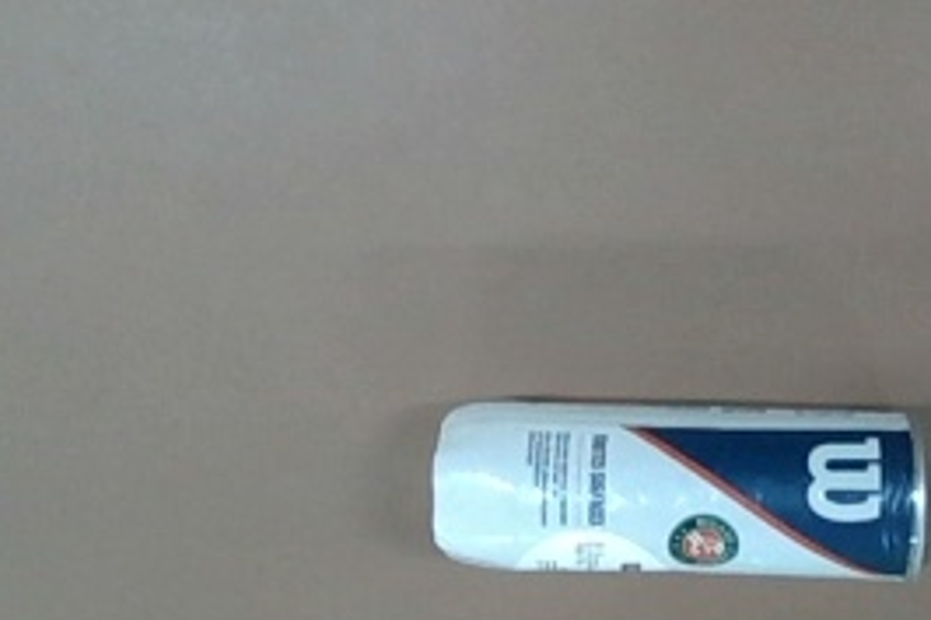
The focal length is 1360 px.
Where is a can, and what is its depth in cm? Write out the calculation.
Location: (544, 485)
Endpoints: (434, 484), (924, 495)
Apparent size = √((924 − 434)² + (495 − 484)²) = 490 px
Real size ≈ 20.7 cm
Distance = focal length × real size / apparent size = 1360 × 20.7 / 490 = 57.5 cm
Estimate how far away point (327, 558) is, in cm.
65.7
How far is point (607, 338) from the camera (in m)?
0.641
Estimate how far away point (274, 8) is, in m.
0.628
